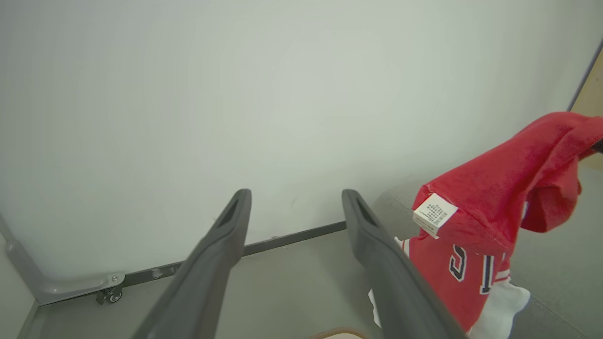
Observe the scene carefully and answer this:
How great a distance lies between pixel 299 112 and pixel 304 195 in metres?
0.30

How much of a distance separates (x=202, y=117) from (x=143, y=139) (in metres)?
0.15

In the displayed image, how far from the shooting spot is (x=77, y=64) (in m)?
0.46

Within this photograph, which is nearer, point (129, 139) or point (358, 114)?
point (129, 139)

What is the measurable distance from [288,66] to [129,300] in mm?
820

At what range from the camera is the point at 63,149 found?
502 millimetres

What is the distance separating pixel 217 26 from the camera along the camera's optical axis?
1.721ft

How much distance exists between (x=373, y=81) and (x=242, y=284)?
2.607 ft

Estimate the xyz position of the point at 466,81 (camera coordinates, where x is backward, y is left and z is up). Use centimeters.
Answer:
(-89.1, -66.0, 39.4)

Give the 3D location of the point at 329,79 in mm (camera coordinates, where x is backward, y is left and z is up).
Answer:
(-684, -83, 299)

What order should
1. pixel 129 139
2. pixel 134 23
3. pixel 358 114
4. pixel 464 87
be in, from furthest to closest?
pixel 464 87, pixel 358 114, pixel 129 139, pixel 134 23

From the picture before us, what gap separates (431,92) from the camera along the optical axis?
0.85m

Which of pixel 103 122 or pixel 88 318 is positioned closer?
pixel 103 122

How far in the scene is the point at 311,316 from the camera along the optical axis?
66.9 centimetres

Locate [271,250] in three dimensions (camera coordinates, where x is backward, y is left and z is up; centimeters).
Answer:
(-89.6, 11.8, -28.2)

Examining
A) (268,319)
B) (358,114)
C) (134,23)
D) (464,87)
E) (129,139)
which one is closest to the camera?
(134,23)

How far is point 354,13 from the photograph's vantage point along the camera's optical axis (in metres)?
0.61

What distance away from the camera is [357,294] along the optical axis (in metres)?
0.75

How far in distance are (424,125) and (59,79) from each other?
111.5cm

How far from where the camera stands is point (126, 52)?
48.2cm

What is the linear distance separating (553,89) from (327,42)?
1.36m

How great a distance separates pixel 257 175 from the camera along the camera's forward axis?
0.73 metres

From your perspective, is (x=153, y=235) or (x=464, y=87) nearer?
(x=153, y=235)
